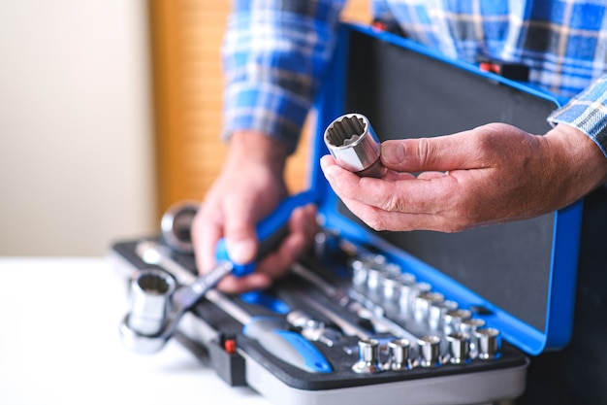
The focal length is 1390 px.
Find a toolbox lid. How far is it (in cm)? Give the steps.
Pixel: (467, 257)
Endpoints: (348, 24), (560, 345)
Span in the image = √((560 - 348)² + (345 - 24)²) = 385 px
Actual span ≈ 33.5 cm
Distance from the camera = focal length × actual span / span in the image = 1390 × 33.5 / 385 = 120.9 cm
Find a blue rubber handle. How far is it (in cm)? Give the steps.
Pixel: (268, 232)
Endpoints: (232, 270), (311, 192)
Span in the image = √((311 - 232)² + (270 - 192)²) = 111 px
Actual span ≈ 10.7 cm
Distance from the camera = focal length × actual span / span in the image = 1390 × 10.7 / 111 = 134.0 cm
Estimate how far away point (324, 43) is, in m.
1.426
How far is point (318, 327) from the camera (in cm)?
115.3
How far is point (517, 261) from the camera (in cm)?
114.6
